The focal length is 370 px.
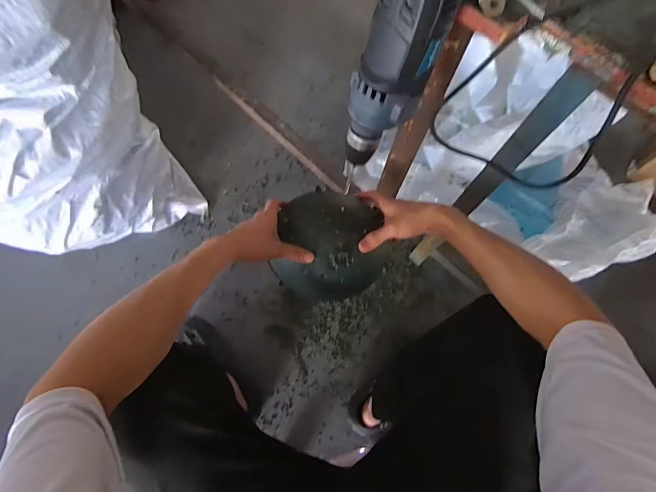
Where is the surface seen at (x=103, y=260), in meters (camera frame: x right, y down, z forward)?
(-0.620, 0.041, 1.036)

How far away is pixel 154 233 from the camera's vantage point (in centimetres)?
105.2

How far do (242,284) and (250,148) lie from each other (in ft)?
1.369

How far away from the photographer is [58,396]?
323 mm

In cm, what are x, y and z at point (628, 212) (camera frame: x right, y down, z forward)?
(61.6, -7.0, 75.8)

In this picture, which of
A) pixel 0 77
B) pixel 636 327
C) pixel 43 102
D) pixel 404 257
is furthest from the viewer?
pixel 636 327

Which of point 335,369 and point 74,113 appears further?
point 335,369

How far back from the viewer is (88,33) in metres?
0.587

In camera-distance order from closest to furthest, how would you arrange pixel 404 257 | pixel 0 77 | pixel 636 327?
pixel 0 77, pixel 404 257, pixel 636 327

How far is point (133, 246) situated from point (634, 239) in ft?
3.875

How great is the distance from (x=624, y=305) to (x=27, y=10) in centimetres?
157.6

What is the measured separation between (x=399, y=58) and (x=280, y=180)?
0.815 m

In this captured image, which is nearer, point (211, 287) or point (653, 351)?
point (211, 287)

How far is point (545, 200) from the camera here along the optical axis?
89.3 centimetres

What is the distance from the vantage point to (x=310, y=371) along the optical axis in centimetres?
94.6

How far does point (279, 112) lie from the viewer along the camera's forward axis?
114.8cm

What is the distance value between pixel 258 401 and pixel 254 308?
23.2cm

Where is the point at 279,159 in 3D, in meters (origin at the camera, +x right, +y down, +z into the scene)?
(-0.150, -0.266, 1.152)

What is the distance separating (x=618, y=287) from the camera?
1.199 meters

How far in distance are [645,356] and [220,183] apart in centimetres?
139.1

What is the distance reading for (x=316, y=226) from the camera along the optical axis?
59.8cm

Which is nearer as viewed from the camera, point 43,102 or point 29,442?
point 29,442

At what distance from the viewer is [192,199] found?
1167mm
